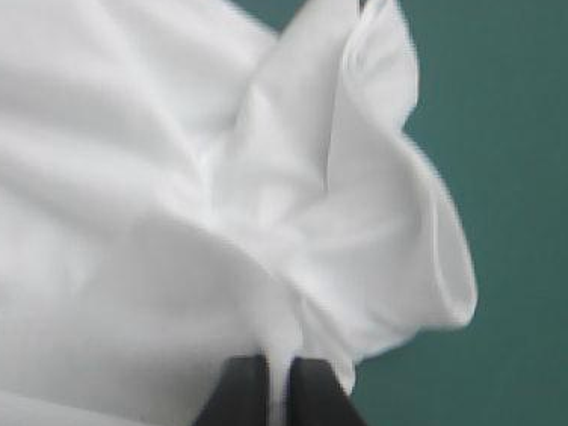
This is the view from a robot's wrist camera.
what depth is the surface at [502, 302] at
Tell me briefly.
The distance from the camera to the surface at [502, 302] is 34.6 centimeters.
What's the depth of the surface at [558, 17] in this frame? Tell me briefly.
Measured from the camera, the surface at [558, 17] is 41.3 centimeters away.
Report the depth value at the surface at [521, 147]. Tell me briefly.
Looking through the camera, the surface at [521, 147] is about 37.8 centimeters away.
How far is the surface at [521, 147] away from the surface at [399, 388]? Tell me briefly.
The distance separating the surface at [521, 147] and the surface at [399, 388] is roughly 14.0 centimeters.
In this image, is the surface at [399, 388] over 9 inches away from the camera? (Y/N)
Y
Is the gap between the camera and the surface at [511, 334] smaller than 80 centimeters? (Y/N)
Y
